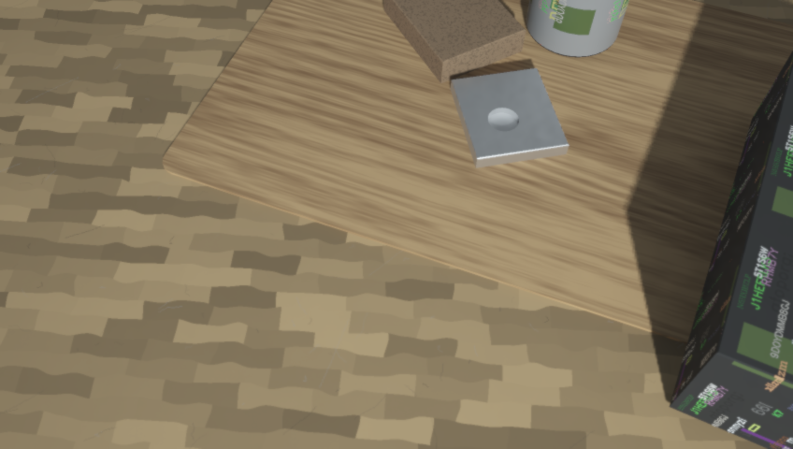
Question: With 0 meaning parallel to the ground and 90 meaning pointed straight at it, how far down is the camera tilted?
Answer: 57°

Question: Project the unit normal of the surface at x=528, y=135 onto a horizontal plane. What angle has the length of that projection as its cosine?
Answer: 90°

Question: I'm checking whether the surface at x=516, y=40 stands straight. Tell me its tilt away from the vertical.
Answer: 0°

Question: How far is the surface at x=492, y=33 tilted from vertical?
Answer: 90°

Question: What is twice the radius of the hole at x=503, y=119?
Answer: 2 centimeters

